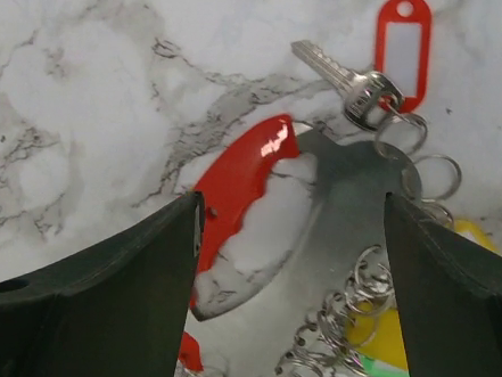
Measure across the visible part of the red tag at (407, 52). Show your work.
True size ≈ 2.2 cm
Edges: (376, 51), (429, 54)
Size in pixels = √((429 - 376)² + (54 - 51)²) = 53 px
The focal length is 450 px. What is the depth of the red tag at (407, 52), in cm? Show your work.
Depth = focal length × true size / size in pixels = 450 × 2.2 / 53 = 18.7 cm
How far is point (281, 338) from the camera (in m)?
0.21
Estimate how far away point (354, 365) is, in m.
0.21
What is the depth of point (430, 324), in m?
0.09
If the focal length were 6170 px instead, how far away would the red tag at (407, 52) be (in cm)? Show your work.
Depth = focal length × true size / size in pixels = 6170 × 2.2 / 53 = 256.1 cm
